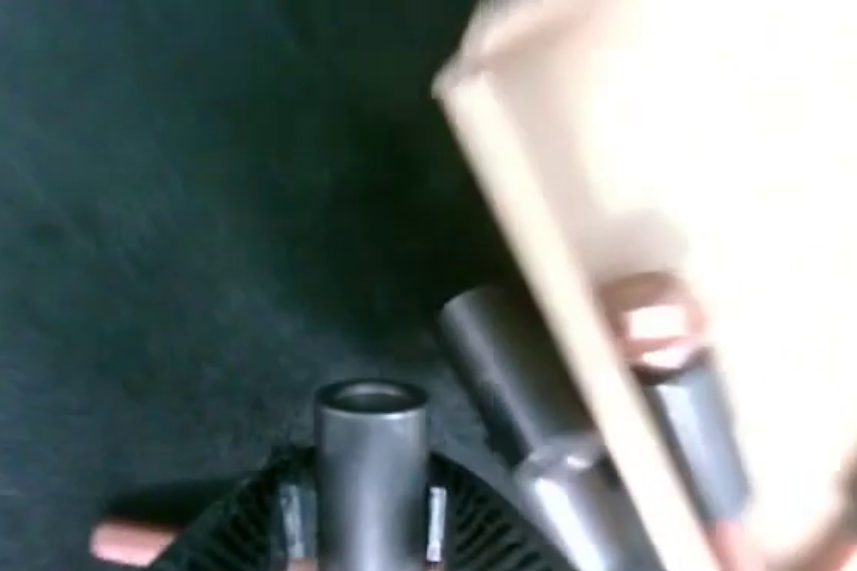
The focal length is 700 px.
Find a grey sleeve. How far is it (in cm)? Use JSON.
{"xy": [372, 533], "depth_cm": 11.8}
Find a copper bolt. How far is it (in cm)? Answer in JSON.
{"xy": [132, 542], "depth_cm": 15.6}
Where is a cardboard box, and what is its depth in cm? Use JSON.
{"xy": [551, 296], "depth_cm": 11.1}
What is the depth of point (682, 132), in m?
0.130
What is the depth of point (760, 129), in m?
0.130
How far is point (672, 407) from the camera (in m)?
0.137
